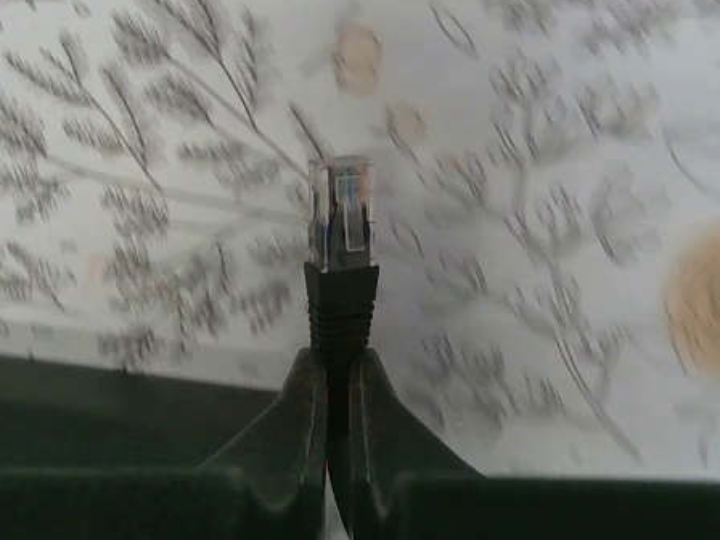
Q: the surface at (560,224) further than 7 cm from cam
Return a boolean.
A: true
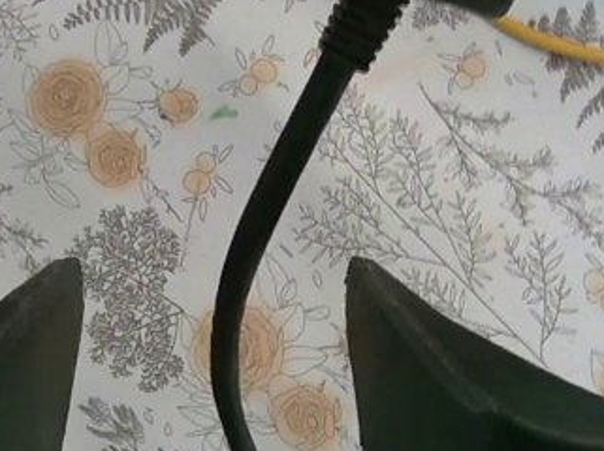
Q: the surface at (296,339) further than 58 cm from cam
Return a boolean.
A: false
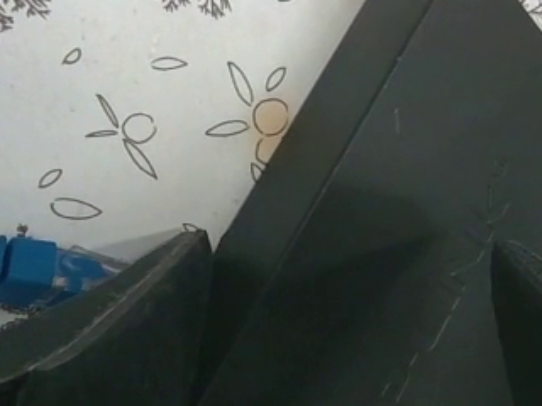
Q: the surface at (517,27) further than 10 cm from cam
Return a boolean.
A: true
